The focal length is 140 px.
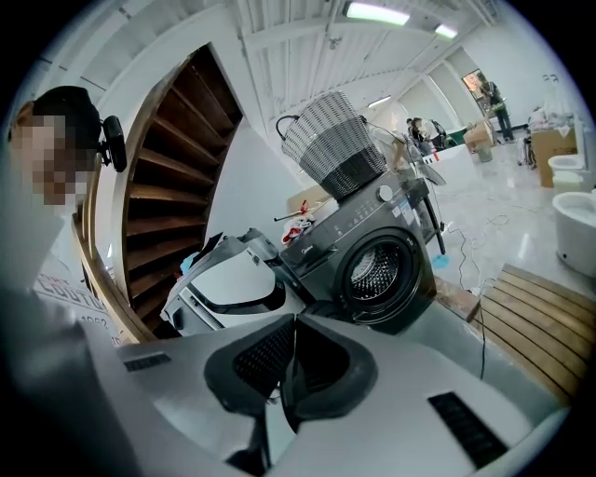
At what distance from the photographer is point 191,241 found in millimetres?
1577

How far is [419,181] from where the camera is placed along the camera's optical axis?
2.841 feet

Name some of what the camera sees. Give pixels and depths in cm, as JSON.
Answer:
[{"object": "machine", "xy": [372, 233], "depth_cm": 51.4}]

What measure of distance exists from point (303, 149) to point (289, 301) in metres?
0.83

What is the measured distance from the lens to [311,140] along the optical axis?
1.677 feet

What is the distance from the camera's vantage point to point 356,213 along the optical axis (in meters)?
0.50

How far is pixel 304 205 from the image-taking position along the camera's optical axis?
1368 millimetres

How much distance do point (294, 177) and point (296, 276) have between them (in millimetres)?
1654

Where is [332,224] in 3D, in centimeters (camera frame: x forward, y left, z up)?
(50.3, -12.9, 7.1)

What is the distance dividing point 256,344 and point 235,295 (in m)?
0.67

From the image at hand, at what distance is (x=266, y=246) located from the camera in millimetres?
1474

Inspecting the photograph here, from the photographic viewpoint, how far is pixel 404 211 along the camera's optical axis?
0.50 metres

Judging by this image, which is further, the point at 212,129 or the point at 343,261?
the point at 212,129

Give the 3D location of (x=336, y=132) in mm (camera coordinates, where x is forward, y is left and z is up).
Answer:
(476, -159, 452)

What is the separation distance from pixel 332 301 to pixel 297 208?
1.35m

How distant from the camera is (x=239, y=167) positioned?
5.456 feet

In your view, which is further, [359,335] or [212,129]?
[212,129]

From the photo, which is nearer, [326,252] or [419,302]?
[326,252]
